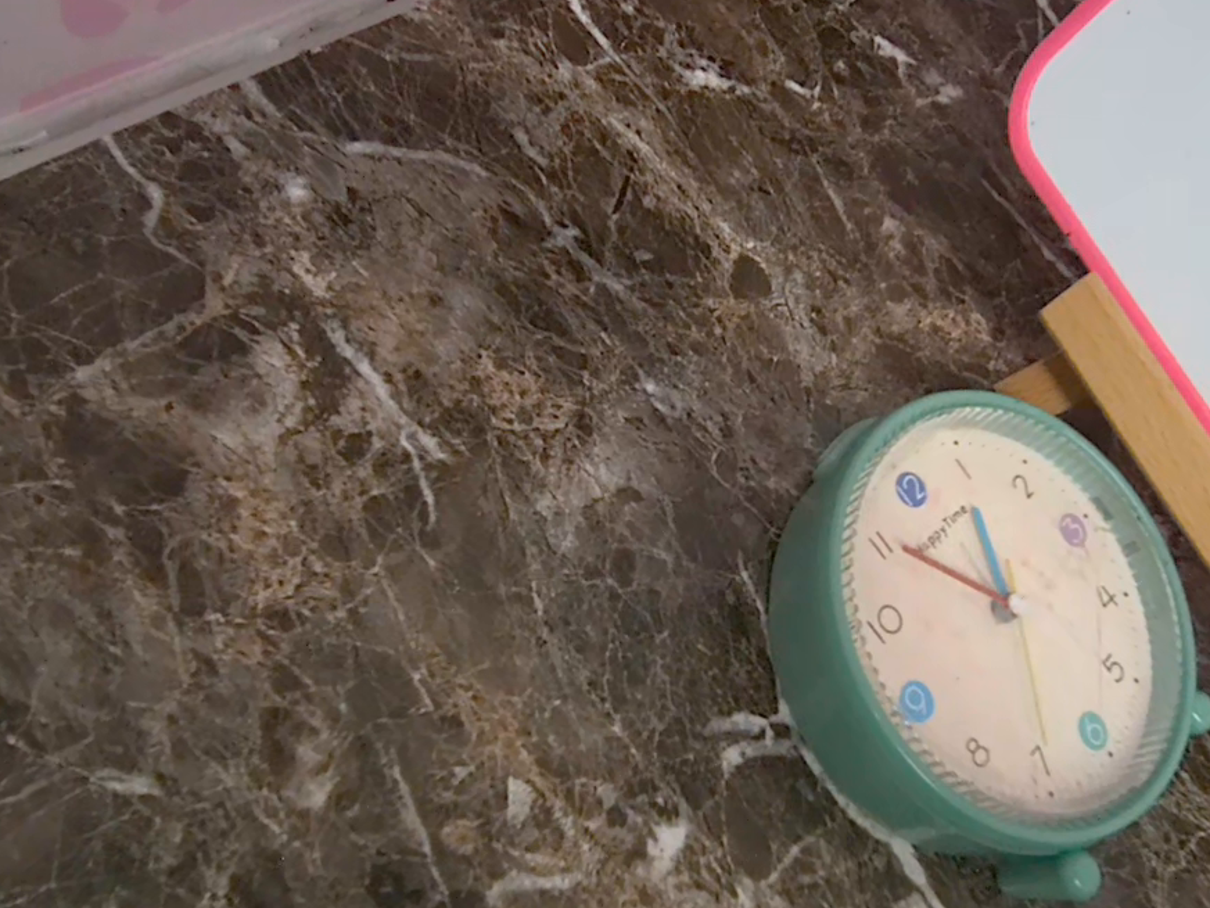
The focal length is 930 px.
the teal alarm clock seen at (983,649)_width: 4.9 in
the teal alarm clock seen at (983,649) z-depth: 10.1 in
